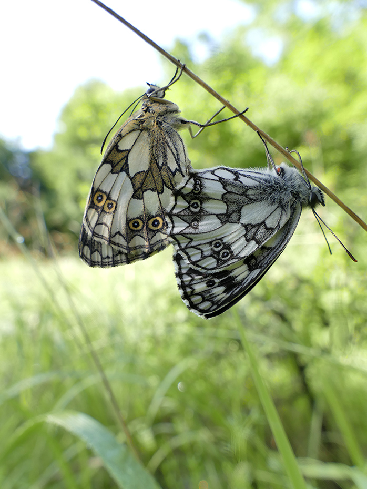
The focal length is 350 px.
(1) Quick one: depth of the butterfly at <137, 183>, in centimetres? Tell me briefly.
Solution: The butterfly at <137, 183> has a depth from the camera of 6.2 centimetres.
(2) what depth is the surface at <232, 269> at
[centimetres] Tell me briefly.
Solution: The distance from the camera to the surface at <232, 269> is 5.7 centimetres.
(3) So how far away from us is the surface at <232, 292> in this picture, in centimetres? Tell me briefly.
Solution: From the lens, the surface at <232, 292> is about 5.4 centimetres away.
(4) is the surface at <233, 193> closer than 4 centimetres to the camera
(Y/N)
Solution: N.
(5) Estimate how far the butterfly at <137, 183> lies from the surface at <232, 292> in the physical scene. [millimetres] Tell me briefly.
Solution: The distance from the surface at <232, 292> to the butterfly at <137, 183> is 25 millimetres.
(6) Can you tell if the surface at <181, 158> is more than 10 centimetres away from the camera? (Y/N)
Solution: N.
